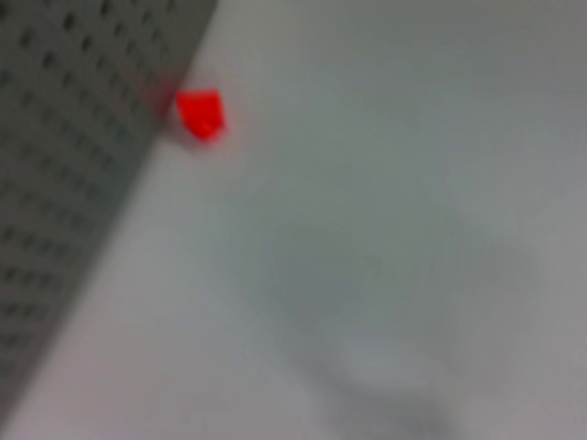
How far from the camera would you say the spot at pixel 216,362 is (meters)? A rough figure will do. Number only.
0.21
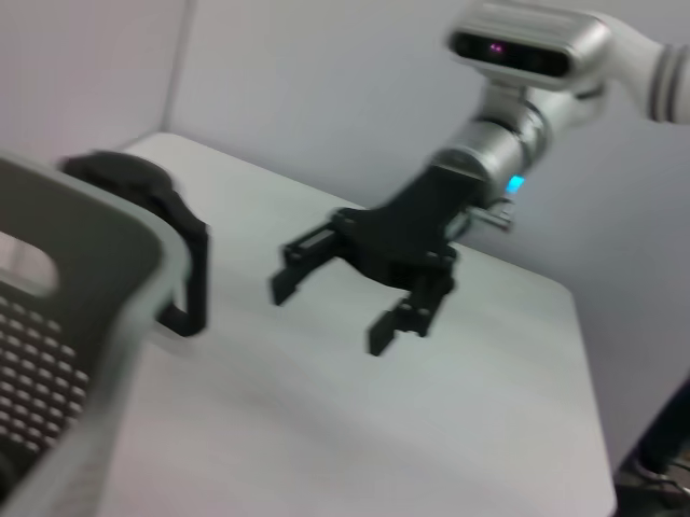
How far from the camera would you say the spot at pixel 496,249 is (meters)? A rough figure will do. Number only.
0.89
